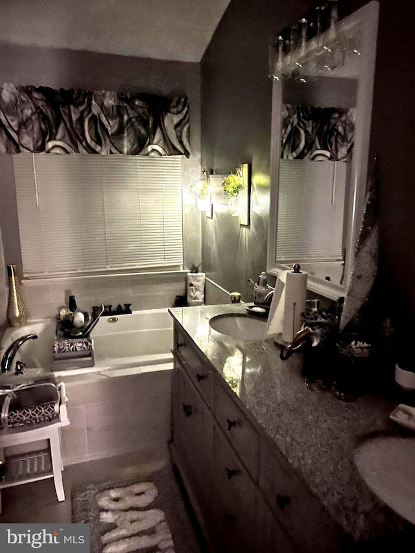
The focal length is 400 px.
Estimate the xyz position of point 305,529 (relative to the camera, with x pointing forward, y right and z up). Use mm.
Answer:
(905, 220, -570)

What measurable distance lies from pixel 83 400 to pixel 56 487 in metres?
0.46

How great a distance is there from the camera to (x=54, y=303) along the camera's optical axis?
3.20 m

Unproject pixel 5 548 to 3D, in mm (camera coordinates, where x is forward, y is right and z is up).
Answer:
(1688, -847, -1140)

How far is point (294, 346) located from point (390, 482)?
463mm

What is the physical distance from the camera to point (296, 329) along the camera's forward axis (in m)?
1.56

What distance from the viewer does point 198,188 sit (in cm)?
322

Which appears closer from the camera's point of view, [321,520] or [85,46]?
[321,520]

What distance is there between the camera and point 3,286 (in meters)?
2.93

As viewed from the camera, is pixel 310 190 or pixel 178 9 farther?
pixel 178 9

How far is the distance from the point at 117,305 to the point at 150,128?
1.45m

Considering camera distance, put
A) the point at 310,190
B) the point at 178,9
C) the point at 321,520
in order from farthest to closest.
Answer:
the point at 178,9 > the point at 310,190 > the point at 321,520

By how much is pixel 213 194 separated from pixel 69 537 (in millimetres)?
2293

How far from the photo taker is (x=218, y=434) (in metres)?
1.50

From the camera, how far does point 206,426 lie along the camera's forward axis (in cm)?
165

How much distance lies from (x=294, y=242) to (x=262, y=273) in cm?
25

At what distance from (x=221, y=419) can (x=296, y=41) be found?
1.66 m

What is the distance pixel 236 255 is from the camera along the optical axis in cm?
274

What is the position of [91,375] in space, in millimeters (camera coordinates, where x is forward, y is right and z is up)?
(2371, -686, -581)

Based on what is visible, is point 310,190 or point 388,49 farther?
point 310,190

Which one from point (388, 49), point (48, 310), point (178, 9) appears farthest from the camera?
point (48, 310)

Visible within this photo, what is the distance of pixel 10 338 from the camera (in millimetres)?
2893

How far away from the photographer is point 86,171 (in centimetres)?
311
